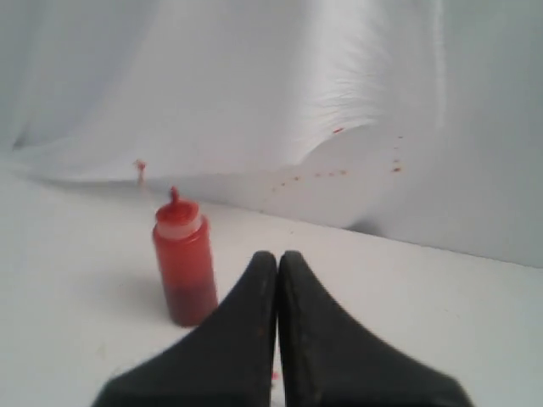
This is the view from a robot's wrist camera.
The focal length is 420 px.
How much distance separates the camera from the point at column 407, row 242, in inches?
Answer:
Depth: 29 in.
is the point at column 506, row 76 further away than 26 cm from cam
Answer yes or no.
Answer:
Yes
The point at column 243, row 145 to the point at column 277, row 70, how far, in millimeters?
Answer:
About 134 mm.
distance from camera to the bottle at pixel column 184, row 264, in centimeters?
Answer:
The depth is 53 cm.
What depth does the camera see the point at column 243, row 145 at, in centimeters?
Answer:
Around 62 cm.
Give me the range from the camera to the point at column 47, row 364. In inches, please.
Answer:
About 22 in from the camera.
